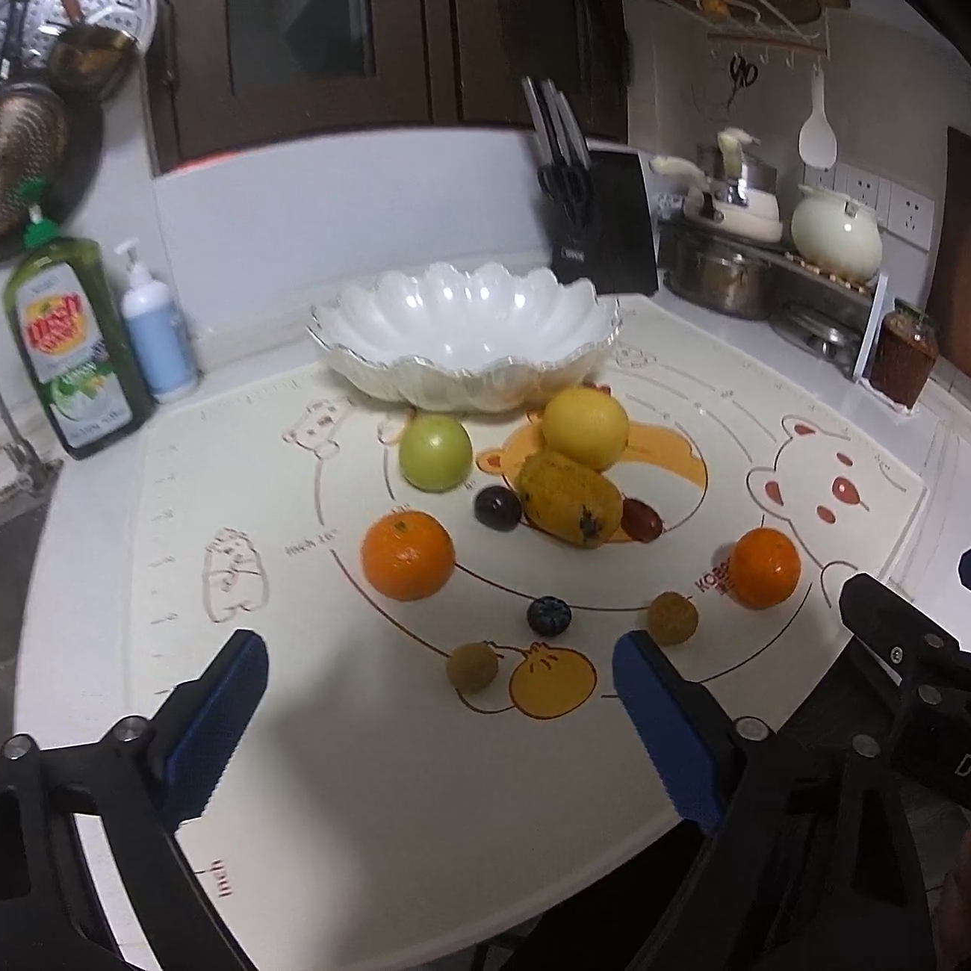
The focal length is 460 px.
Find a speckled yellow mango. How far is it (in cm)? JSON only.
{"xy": [567, 497], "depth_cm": 24.3}
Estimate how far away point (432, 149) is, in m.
0.448
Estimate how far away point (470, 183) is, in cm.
49.9
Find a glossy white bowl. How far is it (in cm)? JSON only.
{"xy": [447, 338], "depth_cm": 47.2}
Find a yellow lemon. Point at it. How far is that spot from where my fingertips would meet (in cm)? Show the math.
Where the fingertips would meet: pixel (439, 627), depth ≈ 13.1 cm
Yellow lemon: pixel (584, 423), depth ≈ 28.1 cm
Ahead = object depth - fingertip depth = 28.1 - 13.1 = 15.0 cm
Right of the fingertips ≈ 9.3 cm
Down from the fingertips ≈ -8.9 cm
Straight-line distance = √(ahead² + right² + down²) = √(15.0² + 9.3² + (-8.9)²) = 19.8 cm
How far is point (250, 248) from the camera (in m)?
0.436
